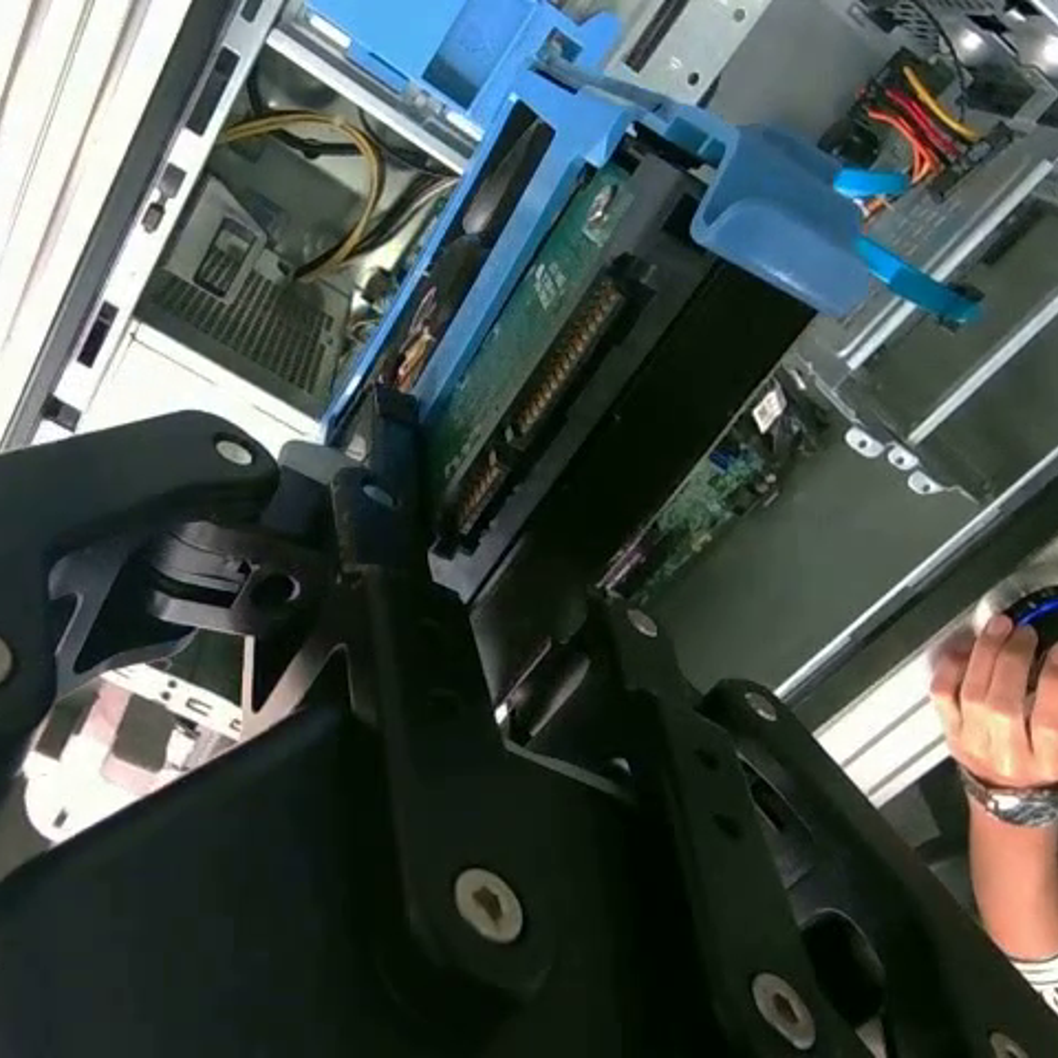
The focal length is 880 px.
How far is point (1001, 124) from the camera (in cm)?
31.5
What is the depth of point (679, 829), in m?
0.081
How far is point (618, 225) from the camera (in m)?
0.116
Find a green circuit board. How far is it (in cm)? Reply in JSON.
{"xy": [545, 303], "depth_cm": 13.1}
